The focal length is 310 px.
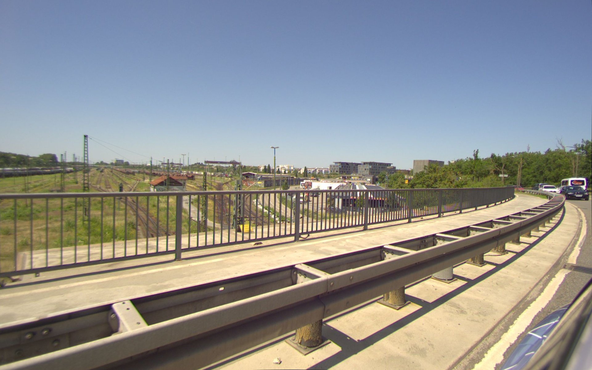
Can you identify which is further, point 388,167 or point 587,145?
point 587,145

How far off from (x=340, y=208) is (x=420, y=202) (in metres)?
4.10

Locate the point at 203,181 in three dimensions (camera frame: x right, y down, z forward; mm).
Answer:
(-11995, -41, 41240)

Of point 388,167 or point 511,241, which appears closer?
point 511,241

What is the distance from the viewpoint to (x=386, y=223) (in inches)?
342

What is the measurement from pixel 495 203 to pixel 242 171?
1972 inches

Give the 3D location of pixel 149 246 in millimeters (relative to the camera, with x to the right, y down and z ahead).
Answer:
(-18075, 7942, 38745)

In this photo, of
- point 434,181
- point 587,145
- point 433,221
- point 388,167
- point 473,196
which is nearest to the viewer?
point 433,221

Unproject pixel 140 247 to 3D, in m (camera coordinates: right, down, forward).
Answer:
(-18.43, 7.69, 37.18)

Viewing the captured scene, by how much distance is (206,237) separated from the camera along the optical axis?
4137cm

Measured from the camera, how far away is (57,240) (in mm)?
38198

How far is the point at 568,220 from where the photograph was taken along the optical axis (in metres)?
11.3

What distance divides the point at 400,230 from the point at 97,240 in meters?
41.2

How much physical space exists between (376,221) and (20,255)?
39.4 metres

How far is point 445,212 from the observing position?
1114 cm

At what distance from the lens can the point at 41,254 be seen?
31148 millimetres

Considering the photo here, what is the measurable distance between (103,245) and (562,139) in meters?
74.9

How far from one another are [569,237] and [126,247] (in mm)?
37901

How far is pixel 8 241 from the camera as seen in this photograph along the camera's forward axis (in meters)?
38.3

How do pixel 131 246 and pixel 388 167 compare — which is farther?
pixel 131 246

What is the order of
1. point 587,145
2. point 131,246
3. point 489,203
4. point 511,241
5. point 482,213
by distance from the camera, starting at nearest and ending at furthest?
point 511,241, point 482,213, point 489,203, point 131,246, point 587,145

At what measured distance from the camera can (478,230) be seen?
5.16 m

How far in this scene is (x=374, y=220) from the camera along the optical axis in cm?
881
